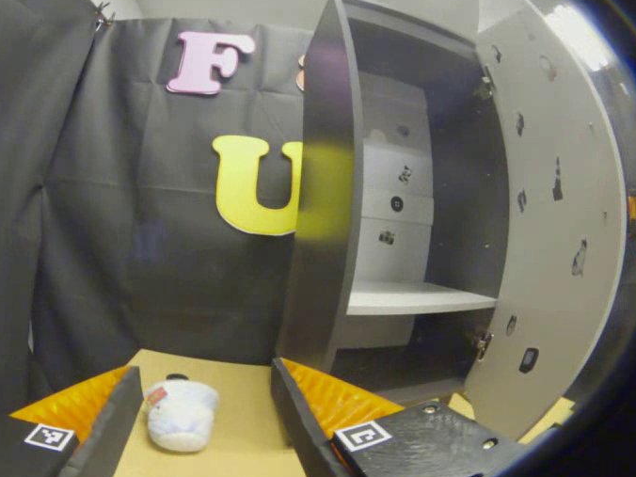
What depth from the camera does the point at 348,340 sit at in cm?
73.8

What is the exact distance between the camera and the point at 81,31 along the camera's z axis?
0.60m

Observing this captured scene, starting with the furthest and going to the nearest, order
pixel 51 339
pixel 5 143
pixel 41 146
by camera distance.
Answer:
pixel 51 339
pixel 41 146
pixel 5 143

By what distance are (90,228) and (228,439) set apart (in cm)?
76.4

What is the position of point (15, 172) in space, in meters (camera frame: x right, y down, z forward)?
(-0.798, -0.200, 0.485)

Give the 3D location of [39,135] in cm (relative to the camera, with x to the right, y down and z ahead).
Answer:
(-79.8, -35.6, 55.2)

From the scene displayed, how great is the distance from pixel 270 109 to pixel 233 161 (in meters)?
0.26

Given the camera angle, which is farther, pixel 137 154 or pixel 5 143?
pixel 137 154

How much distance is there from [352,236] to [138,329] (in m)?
0.76

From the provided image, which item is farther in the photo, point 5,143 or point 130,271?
point 130,271

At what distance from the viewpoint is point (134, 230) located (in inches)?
29.75

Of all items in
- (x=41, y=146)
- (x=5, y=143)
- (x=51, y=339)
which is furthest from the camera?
(x=51, y=339)

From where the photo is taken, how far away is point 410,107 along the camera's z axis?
84.8cm

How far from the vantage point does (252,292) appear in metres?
0.88

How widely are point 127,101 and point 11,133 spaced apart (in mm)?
419

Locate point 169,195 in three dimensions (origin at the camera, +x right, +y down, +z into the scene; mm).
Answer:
(-428, -144, 791)

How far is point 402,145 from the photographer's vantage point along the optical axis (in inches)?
32.53

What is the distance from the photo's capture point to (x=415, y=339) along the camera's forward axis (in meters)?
0.79

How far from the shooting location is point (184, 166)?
31.84 inches

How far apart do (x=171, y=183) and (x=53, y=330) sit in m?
0.71

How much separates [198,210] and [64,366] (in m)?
0.82

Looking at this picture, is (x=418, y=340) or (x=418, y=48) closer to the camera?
(x=418, y=48)

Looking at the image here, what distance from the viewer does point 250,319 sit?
88.1 cm
